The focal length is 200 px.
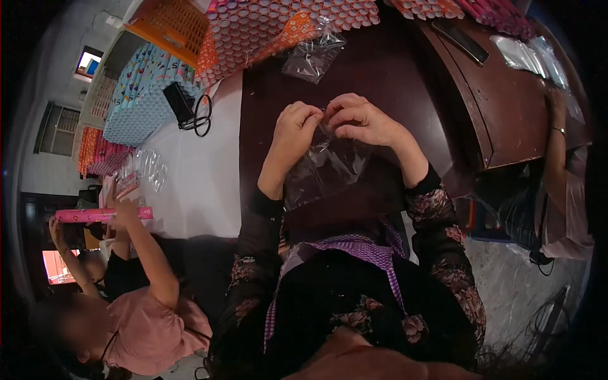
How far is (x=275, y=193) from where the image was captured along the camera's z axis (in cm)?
32.3

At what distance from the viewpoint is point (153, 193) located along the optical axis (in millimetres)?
680

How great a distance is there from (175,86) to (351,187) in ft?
2.361

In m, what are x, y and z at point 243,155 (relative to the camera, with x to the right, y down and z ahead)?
(-0.168, -0.099, 0.521)

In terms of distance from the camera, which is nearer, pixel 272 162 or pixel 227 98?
pixel 272 162

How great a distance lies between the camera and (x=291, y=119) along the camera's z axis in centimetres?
28.5

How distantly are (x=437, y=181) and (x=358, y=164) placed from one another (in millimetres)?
171

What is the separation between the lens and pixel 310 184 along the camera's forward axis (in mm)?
442

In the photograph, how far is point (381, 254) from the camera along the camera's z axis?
310 mm

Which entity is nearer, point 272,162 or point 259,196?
point 272,162

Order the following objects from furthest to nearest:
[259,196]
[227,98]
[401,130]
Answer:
[227,98]
[259,196]
[401,130]

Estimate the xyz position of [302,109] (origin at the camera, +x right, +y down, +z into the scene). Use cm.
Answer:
(-0.1, -13.1, 29.5)

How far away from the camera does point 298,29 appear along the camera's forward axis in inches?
15.73

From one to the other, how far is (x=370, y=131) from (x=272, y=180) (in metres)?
0.175

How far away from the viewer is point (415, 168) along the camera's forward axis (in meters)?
0.286

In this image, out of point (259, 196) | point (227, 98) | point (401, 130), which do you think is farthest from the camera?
point (227, 98)

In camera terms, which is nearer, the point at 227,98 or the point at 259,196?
the point at 259,196

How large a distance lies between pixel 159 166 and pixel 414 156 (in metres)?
0.899

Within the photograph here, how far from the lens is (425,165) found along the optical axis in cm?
28.3

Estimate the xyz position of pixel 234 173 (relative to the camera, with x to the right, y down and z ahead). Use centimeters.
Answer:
(-19.2, -4.8, 52.1)

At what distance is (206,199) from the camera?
549mm

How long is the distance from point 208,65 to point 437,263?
788 millimetres

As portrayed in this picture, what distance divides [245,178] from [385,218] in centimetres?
42.4
